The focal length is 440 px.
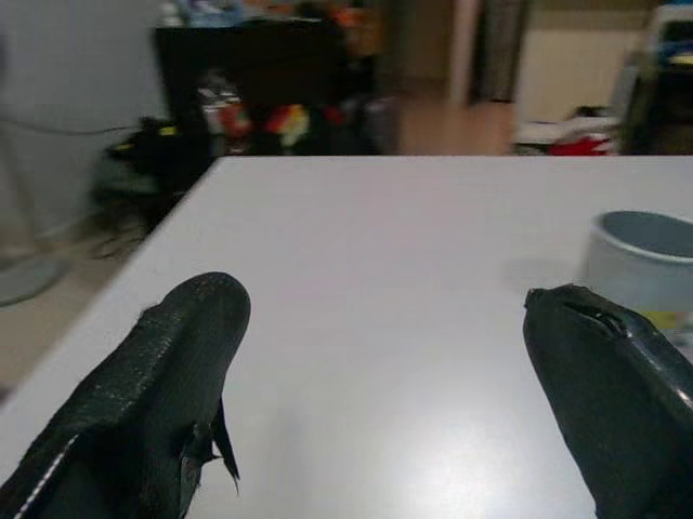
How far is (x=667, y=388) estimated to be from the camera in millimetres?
63

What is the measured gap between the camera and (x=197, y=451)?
73 mm

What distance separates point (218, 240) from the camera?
48.6 centimetres

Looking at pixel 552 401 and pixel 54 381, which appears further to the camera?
pixel 54 381

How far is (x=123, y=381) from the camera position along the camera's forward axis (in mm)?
61

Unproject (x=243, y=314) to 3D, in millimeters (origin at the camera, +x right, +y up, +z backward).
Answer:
(-24, -12, -96)

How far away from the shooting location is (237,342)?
0.318 ft

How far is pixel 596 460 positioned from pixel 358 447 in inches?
7.92

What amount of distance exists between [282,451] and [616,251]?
24.9cm

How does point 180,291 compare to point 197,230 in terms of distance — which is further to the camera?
point 197,230

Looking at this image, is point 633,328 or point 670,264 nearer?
point 633,328

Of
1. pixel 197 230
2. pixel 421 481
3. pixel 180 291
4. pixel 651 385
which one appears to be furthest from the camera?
pixel 197 230

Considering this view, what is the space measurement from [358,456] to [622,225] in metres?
0.268

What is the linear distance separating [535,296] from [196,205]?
537 millimetres

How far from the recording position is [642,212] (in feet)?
1.101

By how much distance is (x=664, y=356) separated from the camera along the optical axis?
0.067 metres

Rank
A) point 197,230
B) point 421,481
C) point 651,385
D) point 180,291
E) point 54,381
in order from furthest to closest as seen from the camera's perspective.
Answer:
point 197,230
point 54,381
point 421,481
point 180,291
point 651,385

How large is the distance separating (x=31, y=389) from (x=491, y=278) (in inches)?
14.89

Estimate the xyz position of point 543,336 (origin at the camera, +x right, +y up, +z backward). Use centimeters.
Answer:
(4.1, -1.6, -9.4)

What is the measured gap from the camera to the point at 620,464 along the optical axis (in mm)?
70

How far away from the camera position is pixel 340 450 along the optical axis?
25.6 centimetres

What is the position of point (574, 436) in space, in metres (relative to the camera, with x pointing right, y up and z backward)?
(0.041, -0.033, -0.082)
